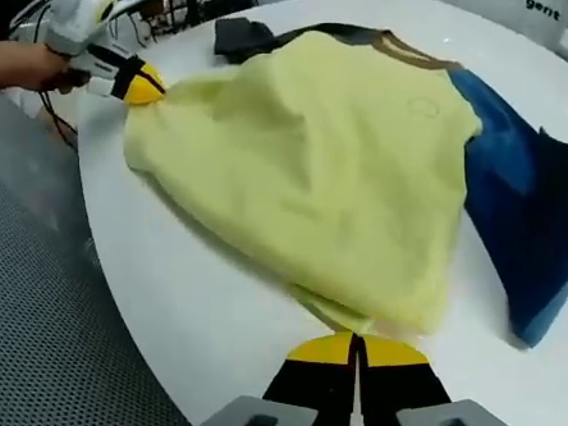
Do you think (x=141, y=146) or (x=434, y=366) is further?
(x=141, y=146)

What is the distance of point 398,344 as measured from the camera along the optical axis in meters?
0.09

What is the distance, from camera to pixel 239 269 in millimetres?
152

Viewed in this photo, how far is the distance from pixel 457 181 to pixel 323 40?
25.6 cm

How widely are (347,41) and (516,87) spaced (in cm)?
26.8

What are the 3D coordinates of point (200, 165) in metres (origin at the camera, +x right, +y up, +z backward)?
(-0.066, 0.035, -0.200)

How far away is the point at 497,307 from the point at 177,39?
65.7cm

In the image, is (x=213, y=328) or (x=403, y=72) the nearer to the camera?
(x=213, y=328)

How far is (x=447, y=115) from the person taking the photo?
8.19 inches

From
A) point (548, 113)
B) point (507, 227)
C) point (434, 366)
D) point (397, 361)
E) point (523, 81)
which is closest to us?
point (397, 361)

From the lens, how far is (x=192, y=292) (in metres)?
0.15

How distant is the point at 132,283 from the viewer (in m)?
0.15

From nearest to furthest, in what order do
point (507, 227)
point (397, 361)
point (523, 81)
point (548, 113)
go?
point (397, 361)
point (507, 227)
point (548, 113)
point (523, 81)

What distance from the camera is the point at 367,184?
169mm

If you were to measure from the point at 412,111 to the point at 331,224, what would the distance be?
14.7 centimetres

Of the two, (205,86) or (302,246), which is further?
(205,86)

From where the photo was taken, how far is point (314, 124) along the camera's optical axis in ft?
0.60

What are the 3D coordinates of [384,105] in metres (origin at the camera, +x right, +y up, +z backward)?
(0.088, 0.100, -0.222)

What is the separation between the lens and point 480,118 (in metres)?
0.20

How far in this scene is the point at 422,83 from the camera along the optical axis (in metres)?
0.25

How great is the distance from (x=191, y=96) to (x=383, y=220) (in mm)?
234

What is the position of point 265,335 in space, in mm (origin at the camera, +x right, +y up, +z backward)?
(-12, -62, -128)

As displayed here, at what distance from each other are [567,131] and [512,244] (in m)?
0.28
